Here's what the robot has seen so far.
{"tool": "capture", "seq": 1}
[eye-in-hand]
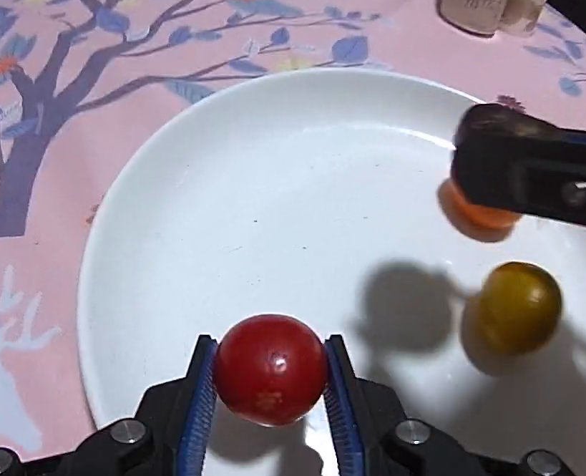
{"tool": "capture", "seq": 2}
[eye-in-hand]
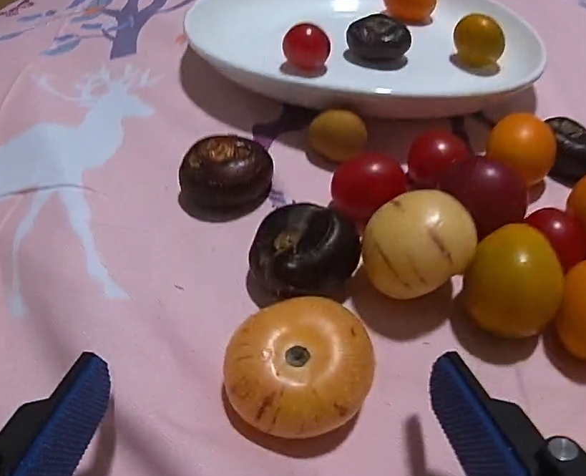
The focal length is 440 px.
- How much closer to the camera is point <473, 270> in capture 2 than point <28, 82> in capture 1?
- 116 millimetres
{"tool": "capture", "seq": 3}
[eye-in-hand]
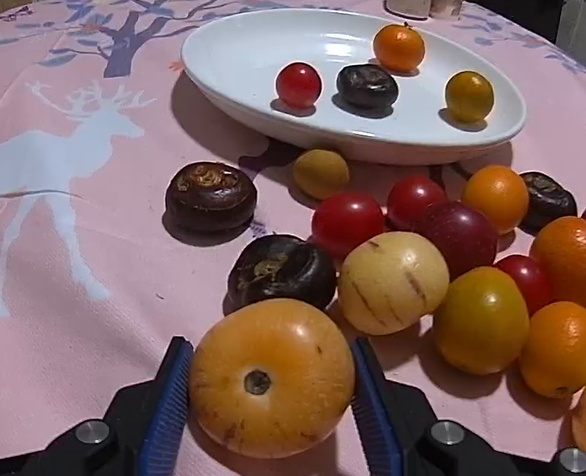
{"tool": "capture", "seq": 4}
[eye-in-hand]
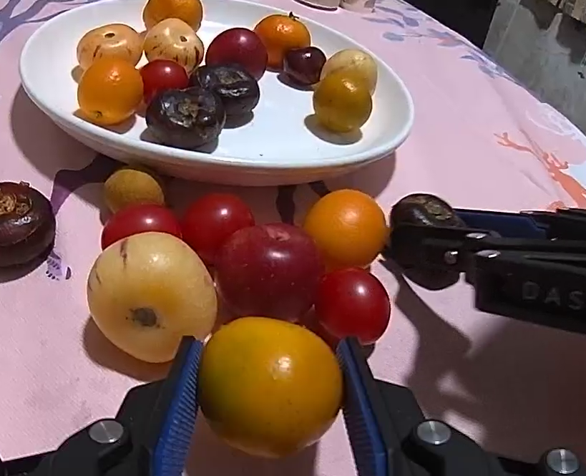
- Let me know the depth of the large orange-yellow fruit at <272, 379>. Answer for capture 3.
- 104 millimetres
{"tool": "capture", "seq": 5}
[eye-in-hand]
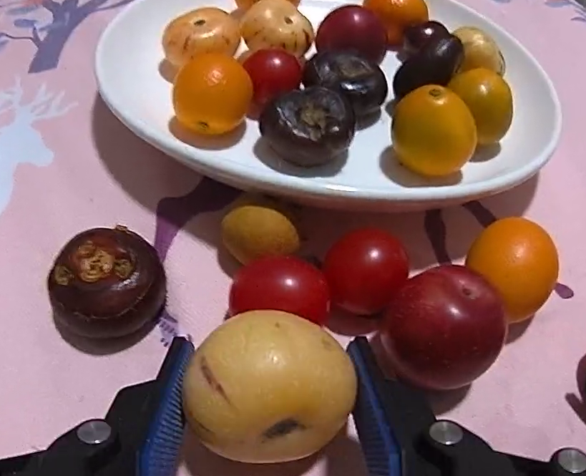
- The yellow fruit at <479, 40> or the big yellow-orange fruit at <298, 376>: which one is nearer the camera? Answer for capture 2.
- The big yellow-orange fruit
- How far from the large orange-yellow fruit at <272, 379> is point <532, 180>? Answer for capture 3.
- 208 millimetres
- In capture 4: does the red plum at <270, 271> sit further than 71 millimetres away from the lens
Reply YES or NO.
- YES
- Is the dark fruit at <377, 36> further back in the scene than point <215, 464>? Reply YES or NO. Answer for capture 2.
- YES
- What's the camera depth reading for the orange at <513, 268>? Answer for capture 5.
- 138 millimetres
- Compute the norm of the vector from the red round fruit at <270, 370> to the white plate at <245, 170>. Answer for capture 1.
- 124 millimetres
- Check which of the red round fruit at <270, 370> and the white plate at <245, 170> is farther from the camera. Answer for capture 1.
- The white plate
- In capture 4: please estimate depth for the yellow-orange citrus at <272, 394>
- 100 millimetres
